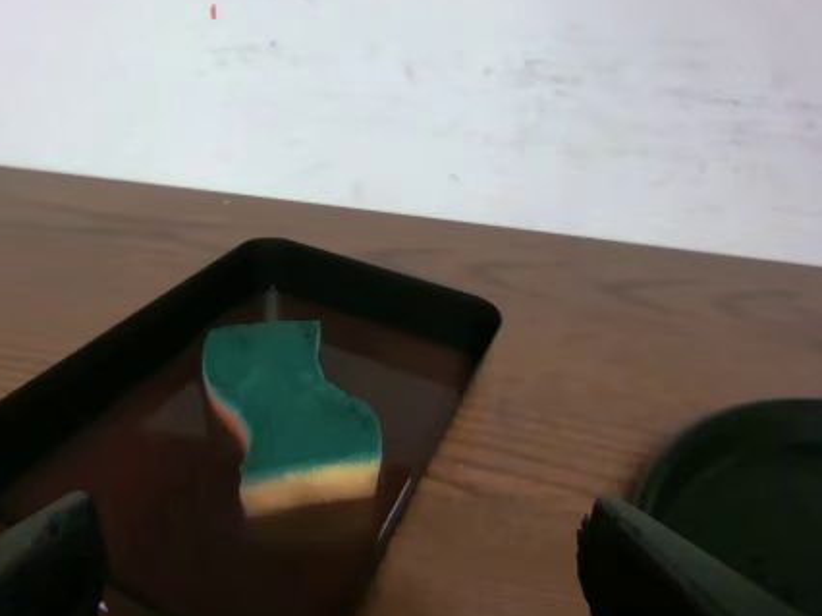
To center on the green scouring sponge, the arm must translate left.
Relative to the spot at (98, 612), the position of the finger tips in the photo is higher.
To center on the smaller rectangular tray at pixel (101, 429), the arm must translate left.
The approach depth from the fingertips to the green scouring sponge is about 17 cm.
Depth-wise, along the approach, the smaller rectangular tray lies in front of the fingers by 20 cm.
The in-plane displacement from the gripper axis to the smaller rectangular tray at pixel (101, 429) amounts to 13 cm to the left and 13 cm down.
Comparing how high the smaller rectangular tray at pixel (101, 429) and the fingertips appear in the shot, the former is higher.
